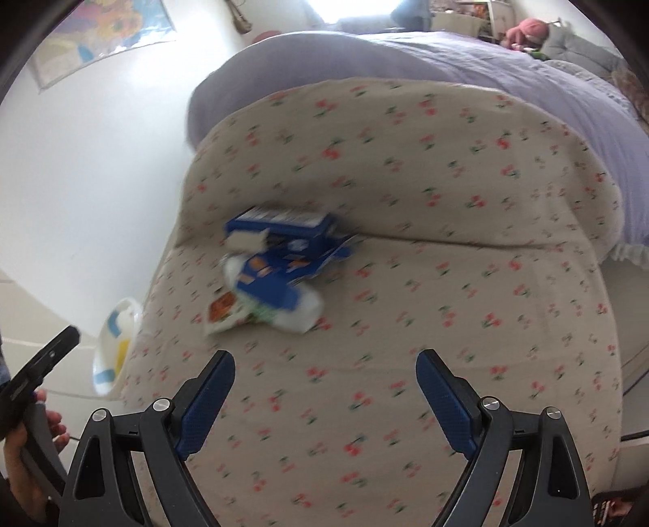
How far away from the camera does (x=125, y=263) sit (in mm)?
615

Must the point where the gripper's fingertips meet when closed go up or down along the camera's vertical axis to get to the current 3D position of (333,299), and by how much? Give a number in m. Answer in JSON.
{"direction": "up", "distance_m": 0.023}

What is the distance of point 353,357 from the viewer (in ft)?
0.649

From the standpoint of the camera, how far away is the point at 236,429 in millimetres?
187

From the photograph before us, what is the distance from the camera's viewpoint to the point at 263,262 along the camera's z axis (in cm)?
20.5

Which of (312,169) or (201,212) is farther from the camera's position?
(201,212)

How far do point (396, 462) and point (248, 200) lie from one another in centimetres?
26.6

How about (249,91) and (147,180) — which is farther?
(147,180)

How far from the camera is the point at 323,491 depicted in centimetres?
14.4

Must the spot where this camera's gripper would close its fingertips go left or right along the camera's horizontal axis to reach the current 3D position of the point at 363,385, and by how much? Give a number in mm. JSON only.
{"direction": "right", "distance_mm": 28}

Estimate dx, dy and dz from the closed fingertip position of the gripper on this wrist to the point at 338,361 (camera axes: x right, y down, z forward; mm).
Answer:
(9, 27, 70)

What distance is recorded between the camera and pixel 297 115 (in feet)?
0.550

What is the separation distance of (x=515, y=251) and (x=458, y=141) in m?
0.122

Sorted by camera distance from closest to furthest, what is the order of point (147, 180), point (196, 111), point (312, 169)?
point (312, 169) → point (196, 111) → point (147, 180)

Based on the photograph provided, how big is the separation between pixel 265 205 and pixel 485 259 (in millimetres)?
223

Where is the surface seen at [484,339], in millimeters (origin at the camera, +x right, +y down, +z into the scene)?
(131, 45, 174)

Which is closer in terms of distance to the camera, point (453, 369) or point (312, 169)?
point (453, 369)

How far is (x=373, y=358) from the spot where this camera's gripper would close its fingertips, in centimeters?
7.7

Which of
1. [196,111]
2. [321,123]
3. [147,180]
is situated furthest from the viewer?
[147,180]

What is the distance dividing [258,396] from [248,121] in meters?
0.247

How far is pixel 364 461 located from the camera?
0.152m

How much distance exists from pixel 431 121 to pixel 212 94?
0.226m

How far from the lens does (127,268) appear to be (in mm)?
619

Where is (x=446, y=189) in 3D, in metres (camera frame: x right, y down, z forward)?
(0.099, -0.079, 0.179)

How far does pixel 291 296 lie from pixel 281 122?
0.144 m

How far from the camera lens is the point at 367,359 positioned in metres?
0.194

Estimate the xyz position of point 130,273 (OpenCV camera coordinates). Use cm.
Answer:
(-63.9, -3.9, 63.0)
